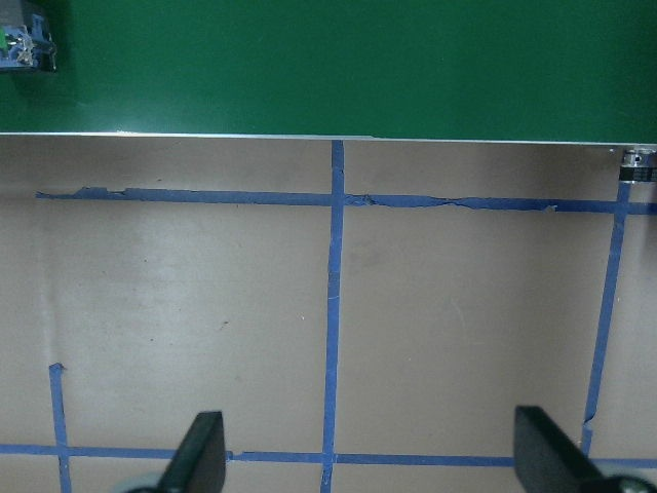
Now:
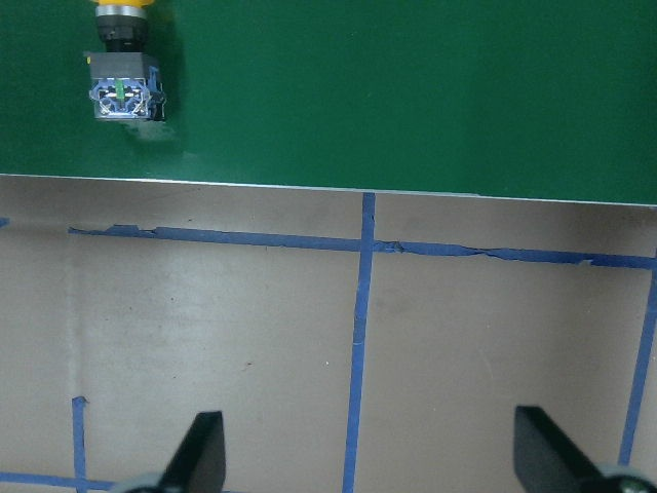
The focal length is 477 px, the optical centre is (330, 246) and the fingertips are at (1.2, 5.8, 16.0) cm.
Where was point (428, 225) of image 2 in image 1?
[397, 177]
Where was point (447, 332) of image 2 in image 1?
[419, 282]
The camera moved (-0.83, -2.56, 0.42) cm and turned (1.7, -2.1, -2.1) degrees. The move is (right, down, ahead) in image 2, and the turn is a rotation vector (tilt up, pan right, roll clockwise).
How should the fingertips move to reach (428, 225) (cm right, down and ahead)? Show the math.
Match in image 1: (397, 177)
Lens distortion: small
With the camera's turn undone = (397, 177) rotated by (-1.7, 2.1, 2.1) degrees = (417, 194)
Shift in y = 194 - 225 = -31 px
Pixels from centre = 194 - 246 = -52 px
Depth = (focal length * move down - pixels from centre * move ahead) / shift = (477 * (-2.56) - (-52) * 0.42) / (-31) = (-1221.12 - (-21.84)) / (-31) = -1199.28 / (-31) = 38.7 cm
Right of the camera = (x - centre x) * depth / focal length = (428 - 330) * 38.7 / 477 = 8.0 cm
Down from the camera = (y - centre y) * depth / focal length = (225 - 246) * 38.7 / 477 = -1.7 cm
Offset = (right, down, depth) - fingertips = (8.0, -1.7, 38.7) - (1.2, 5.8, 16.0) = (6.8, -7.5, 22.7) cm
Between the fingers? no
